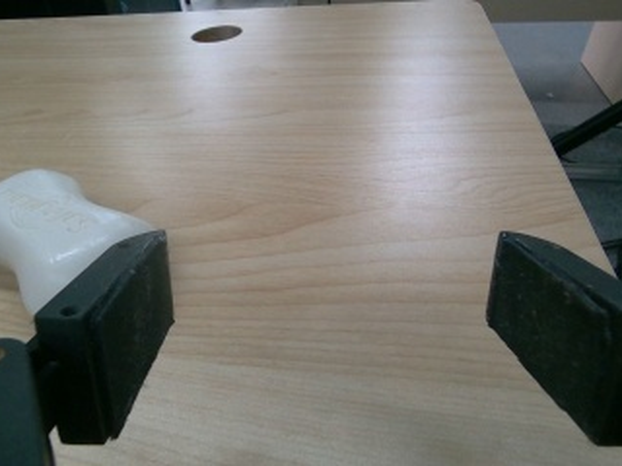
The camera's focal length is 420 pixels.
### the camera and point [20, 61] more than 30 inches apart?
nope

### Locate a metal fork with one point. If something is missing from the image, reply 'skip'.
skip

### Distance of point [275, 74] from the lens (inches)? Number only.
12

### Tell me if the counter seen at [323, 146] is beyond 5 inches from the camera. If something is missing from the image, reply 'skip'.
yep

